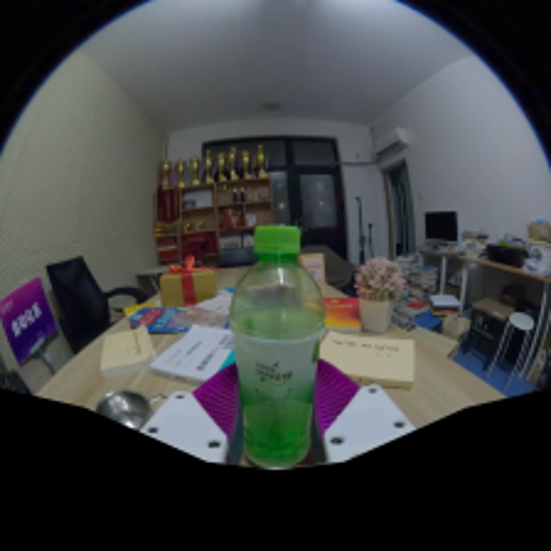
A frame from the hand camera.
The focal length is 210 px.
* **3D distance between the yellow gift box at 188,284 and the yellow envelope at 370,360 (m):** 0.5
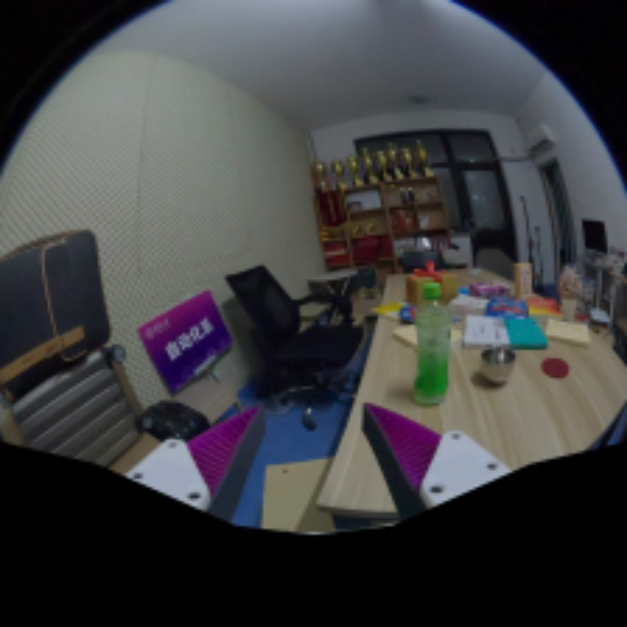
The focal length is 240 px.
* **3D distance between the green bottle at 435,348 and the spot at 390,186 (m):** 3.0
